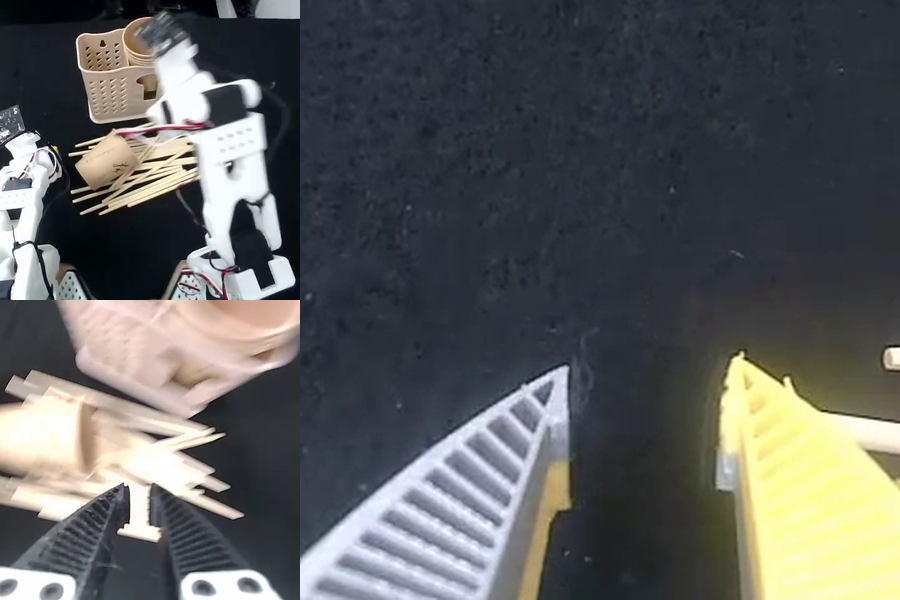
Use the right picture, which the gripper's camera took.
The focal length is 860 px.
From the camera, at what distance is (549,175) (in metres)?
0.157

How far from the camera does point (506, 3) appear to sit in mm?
161

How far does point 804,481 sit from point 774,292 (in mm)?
59

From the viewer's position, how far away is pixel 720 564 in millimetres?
149

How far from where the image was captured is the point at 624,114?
16.0 centimetres

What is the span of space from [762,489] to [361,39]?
0.353 ft

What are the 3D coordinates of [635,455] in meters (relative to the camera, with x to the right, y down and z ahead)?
(0.006, 0.027, 0.150)

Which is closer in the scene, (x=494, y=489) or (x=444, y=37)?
(x=494, y=489)

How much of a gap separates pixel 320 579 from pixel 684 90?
0.108 m

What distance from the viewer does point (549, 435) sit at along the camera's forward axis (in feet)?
0.395

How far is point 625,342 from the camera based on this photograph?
153 mm

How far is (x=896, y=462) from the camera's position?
15.4 centimetres

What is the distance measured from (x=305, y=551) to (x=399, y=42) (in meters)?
0.088

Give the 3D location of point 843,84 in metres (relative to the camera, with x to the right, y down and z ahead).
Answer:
(0.048, -0.042, 0.165)

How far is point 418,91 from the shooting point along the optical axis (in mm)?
157

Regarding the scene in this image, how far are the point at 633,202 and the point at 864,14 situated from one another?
2.45 inches

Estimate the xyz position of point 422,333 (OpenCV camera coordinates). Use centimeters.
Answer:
(-3.0, 0.6, 15.0)

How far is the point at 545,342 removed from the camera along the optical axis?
5.98 inches

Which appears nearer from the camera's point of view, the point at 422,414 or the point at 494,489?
the point at 494,489

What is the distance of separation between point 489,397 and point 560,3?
7.5 centimetres
